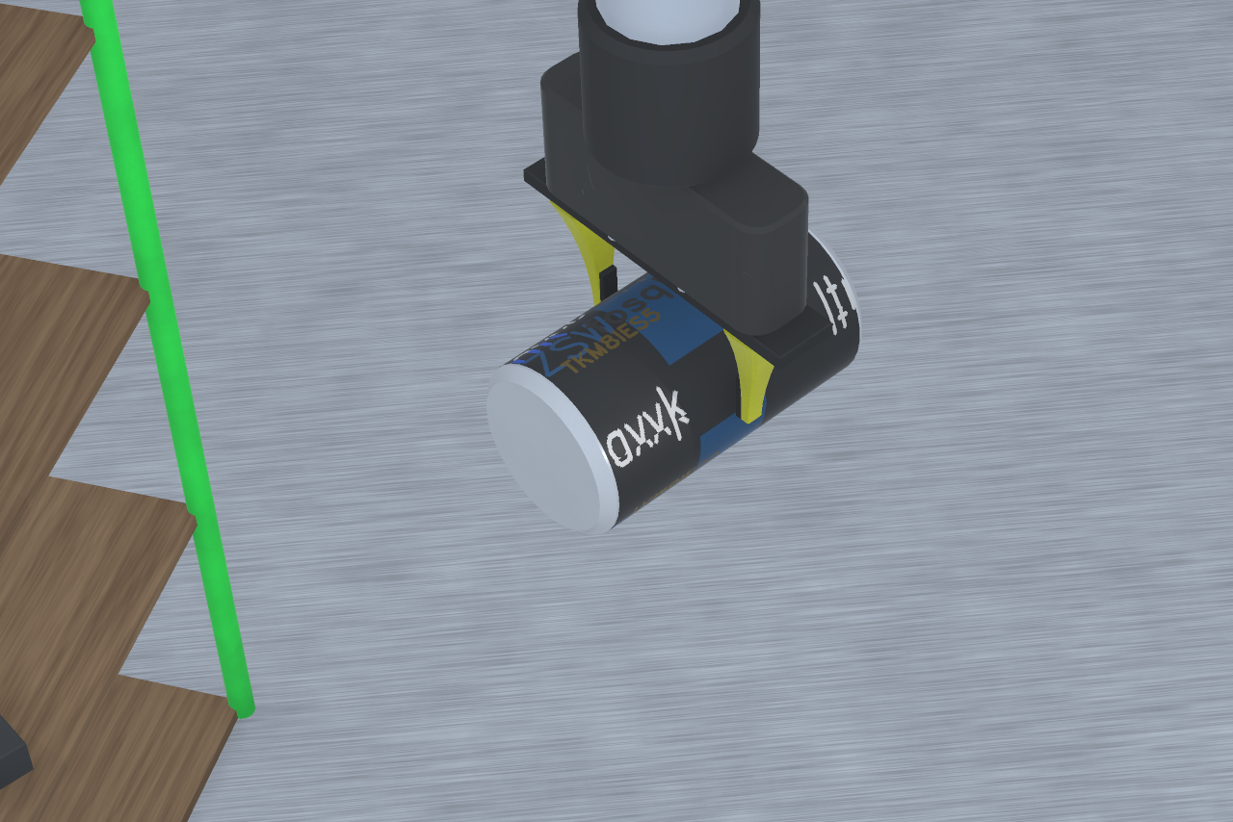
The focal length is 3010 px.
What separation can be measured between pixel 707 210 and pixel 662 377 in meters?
0.08

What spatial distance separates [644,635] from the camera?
6.822ft

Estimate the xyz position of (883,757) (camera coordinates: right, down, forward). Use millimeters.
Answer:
(177, 230, 1995)

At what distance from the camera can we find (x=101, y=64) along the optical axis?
1.64m

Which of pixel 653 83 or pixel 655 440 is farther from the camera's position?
pixel 655 440

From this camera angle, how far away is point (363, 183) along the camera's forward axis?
2.43 meters

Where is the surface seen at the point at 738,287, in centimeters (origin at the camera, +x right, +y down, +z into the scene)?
(3.8, -3.9, 95.0)

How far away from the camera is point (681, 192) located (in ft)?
3.10

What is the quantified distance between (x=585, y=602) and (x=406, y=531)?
0.484ft

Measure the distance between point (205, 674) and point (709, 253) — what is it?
3.888 feet

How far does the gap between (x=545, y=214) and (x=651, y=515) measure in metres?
0.34

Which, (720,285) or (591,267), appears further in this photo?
(591,267)

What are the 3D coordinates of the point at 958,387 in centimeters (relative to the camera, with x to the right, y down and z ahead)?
(25.4, -1.8, 223.6)

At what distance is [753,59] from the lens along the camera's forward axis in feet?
3.03

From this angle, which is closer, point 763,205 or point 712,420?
point 763,205

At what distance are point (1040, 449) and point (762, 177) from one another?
1.27 m

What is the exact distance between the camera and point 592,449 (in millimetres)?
984

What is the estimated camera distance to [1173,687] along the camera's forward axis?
6.649ft

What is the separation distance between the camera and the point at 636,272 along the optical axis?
2.34 meters

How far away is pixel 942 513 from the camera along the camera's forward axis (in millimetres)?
2148

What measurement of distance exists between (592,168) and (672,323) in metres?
0.06
